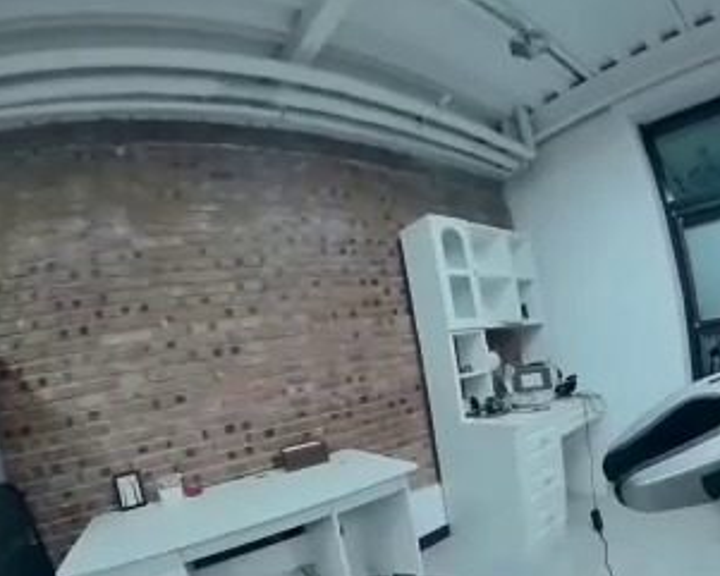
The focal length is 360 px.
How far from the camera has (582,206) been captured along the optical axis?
2.38 metres

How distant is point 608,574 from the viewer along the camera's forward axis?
100.5cm

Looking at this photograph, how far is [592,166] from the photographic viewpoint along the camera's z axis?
232.3 cm

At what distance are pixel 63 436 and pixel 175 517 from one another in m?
0.60

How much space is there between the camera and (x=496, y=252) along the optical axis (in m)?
2.24

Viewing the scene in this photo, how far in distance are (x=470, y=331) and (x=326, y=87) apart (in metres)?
1.42

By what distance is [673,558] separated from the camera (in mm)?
955

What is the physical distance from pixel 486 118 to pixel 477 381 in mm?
2020

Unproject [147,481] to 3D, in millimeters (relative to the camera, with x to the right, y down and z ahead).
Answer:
(-892, 728, 1209)

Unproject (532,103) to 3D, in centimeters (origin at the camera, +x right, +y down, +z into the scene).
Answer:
(122.1, -143.0, 255.2)

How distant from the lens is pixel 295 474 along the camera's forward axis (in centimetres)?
131.7

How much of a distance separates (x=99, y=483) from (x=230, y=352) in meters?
0.78

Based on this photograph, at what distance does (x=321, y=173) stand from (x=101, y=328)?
1.36 metres

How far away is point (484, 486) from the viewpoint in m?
1.56

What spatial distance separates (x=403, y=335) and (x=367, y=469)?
943mm

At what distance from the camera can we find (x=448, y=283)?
1900 mm

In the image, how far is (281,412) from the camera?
1580 millimetres

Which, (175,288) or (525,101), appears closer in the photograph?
(175,288)

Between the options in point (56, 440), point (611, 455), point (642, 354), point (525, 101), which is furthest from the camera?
point (525, 101)

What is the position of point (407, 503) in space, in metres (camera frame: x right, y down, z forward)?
(0.174, 0.780, 1.149)

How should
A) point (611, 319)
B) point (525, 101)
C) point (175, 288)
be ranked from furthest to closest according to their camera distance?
1. point (525, 101)
2. point (611, 319)
3. point (175, 288)

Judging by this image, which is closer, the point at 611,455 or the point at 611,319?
the point at 611,455

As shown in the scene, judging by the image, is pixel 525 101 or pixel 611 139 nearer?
pixel 611 139
